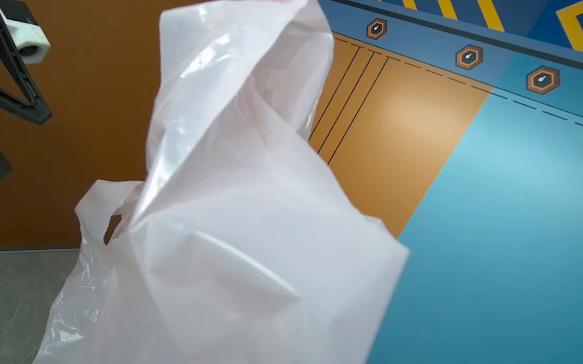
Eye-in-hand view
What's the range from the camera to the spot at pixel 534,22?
roughly 581 millimeters
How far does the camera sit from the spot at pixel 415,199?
roughly 618 millimeters
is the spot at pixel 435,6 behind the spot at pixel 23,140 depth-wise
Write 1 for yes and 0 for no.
1
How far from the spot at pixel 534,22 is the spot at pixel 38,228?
roughly 1107 millimeters
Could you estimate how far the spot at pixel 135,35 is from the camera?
roughly 641 millimeters
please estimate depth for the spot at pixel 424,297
roughly 592 millimeters
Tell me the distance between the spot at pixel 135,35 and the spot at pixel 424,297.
roughly 792 millimeters
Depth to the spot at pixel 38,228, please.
roughly 655 millimeters
